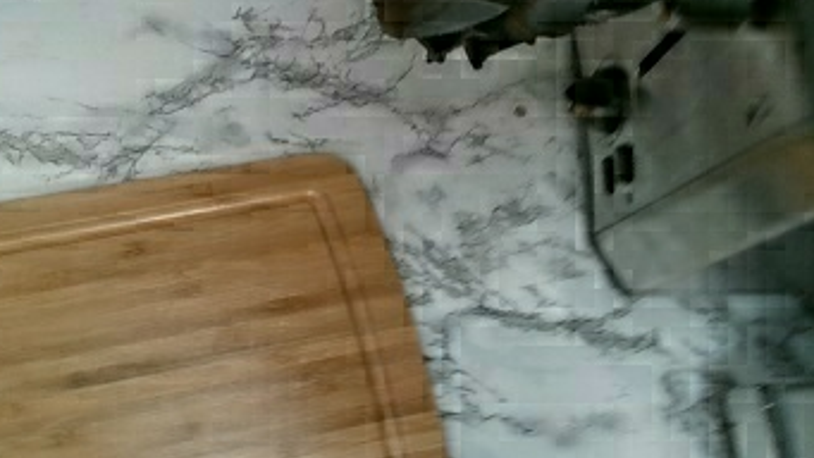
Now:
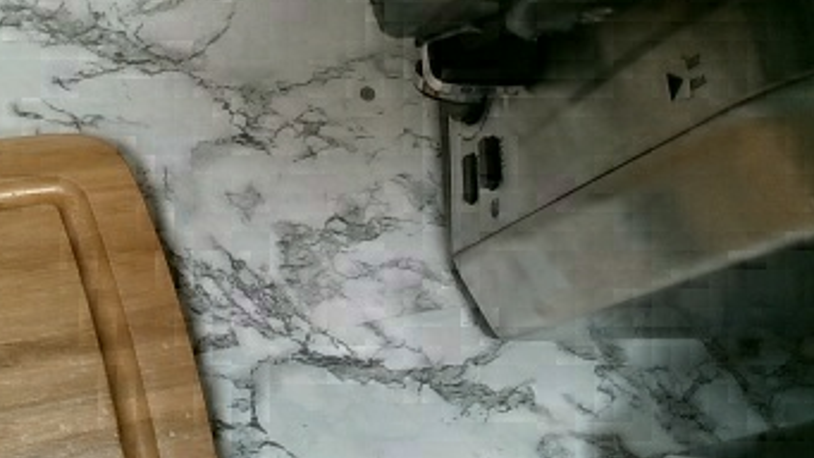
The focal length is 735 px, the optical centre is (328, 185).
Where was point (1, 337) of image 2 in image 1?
[282, 293]
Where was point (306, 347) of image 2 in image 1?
[482, 303]
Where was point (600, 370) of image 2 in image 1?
[713, 320]
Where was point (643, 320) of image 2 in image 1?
[748, 282]
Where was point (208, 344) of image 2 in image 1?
[411, 301]
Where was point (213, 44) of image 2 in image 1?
[402, 80]
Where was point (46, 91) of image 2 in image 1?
[288, 123]
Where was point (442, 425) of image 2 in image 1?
[587, 362]
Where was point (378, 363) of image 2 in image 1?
[537, 316]
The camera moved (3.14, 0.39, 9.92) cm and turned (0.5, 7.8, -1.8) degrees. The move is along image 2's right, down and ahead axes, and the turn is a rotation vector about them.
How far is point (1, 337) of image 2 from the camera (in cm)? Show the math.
Same point in image 1: (282, 293)
Lens distortion: small
Without the rotation = (282, 293) rotated by (-0.5, -7.8, 1.8) degrees = (176, 298)
Parallax in x = 176 - 1 = 175 px
Pixels from centre = 176 - 328 = -152 px
Depth = (focal length * move right - pixels from centre * move ahead) / parallax = (735 * 3.14 - (-152) * 9.92) / 175 = (2307.9 - (-1507.84)) / 175 = 3815.74 / 175 = 21.8 cm
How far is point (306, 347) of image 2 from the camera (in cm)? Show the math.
Same point in image 1: (482, 303)
Lens distortion: small
Without the rotation = (482, 303) rotated by (-0.5, -7.8, 1.8) degrees = (376, 310)
Parallax in x = 376 - 306 = 70 px
Pixels from centre = 376 - 328 = 48 px
Depth = (focal length * move right - pixels from centre * move ahead) / parallax = (735 * 3.14 - 48 * 9.92) / 70 = (2307.9 - 476.16) / 70 = 1831.74 / 70 = 26.2 cm
